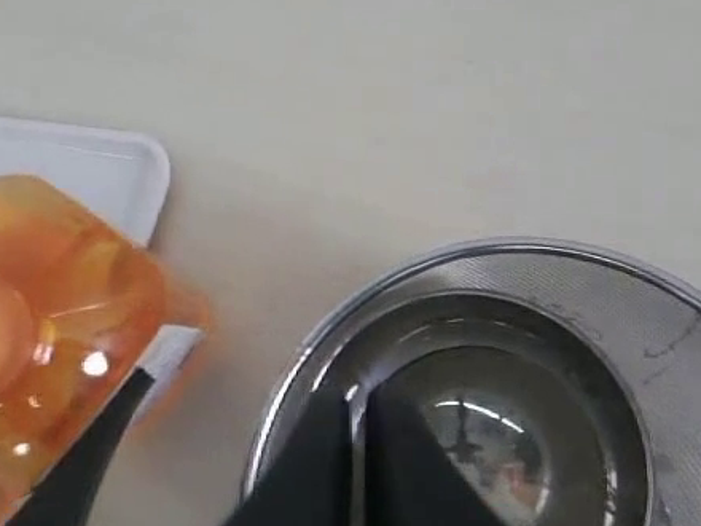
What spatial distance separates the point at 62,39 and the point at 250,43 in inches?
5.37

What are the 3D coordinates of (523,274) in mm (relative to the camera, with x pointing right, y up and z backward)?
(71, -5, -321)

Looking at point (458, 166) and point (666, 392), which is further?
point (458, 166)

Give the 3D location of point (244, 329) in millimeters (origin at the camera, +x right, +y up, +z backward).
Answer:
(-56, -35, -419)

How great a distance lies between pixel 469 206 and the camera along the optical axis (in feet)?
1.35

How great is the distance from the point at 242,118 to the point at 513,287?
219 millimetres

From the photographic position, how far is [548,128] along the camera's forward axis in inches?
16.44

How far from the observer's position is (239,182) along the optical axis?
1.482 ft

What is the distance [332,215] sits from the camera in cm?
43.0

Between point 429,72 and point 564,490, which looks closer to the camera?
point 564,490

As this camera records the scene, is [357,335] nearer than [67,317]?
No

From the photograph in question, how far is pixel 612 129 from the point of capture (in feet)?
1.34

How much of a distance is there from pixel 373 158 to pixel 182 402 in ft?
0.55

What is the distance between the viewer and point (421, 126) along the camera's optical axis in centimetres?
43.7

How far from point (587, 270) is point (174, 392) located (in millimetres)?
221

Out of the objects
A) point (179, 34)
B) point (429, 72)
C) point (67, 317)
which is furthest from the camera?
point (179, 34)

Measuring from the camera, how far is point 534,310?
12.47 inches

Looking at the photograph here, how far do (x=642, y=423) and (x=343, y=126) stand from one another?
233mm

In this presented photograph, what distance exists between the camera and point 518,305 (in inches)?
12.59

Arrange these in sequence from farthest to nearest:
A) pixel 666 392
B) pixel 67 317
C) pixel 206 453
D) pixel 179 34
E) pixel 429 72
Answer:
pixel 179 34 → pixel 429 72 → pixel 206 453 → pixel 666 392 → pixel 67 317

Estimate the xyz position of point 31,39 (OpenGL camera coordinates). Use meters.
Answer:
(-0.216, 0.152, -0.532)

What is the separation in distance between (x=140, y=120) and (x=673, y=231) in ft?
1.03

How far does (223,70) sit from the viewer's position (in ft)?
1.59
